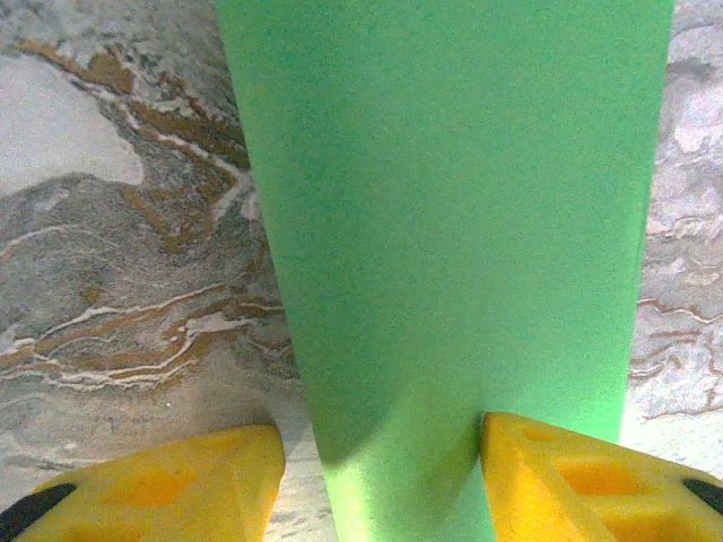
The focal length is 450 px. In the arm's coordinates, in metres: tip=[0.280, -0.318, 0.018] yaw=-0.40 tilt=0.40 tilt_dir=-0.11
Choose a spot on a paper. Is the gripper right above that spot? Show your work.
Paper: pixel (452, 226)
Where the gripper would land: (370, 433)
Gap right in the picture ≈ 0.017 m
Gap up in the picture ≈ 0.044 m
Picture right, in the arm's axes = (cos(yaw), sin(yaw)) = (cos(-0.40), sin(-0.40)) = (0.921, -0.389)
Picture up, in the arm's axes = (-sin(yaw), cos(yaw)) = (0.389, 0.921)
Move = gap right × picture right + gap up × picture up = 0.017 × (0.921, -0.389) + 0.044 × (0.389, 0.921) = (0.033, 0.034) m
Target = tip + move = (0.280, -0.318) + (0.033, 0.034) = (0.313, -0.284) m
Length of the move = √(0.033² + 0.034²) = 0.047 m
Lined up (within 0.02 m)? 0.047 ≥ 0.02, so no
